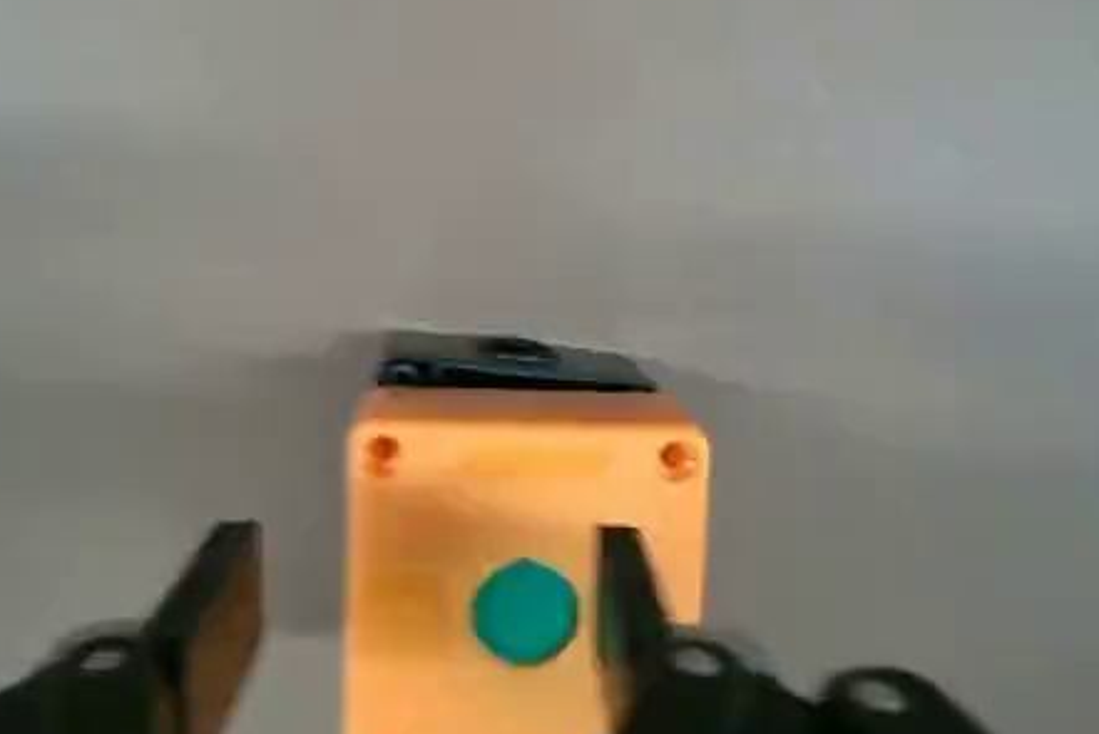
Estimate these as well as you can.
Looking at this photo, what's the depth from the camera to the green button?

18.8 centimeters

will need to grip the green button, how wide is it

2.0 centimeters

